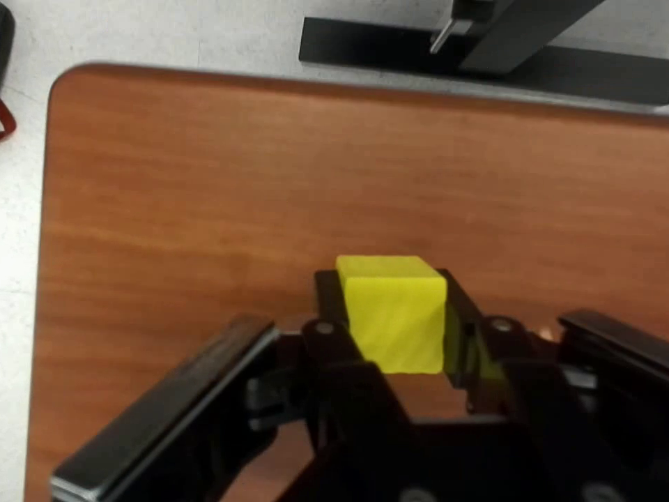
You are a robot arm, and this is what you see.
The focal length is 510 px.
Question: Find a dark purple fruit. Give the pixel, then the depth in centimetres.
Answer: No dark purple fruit in view, so I can't say.

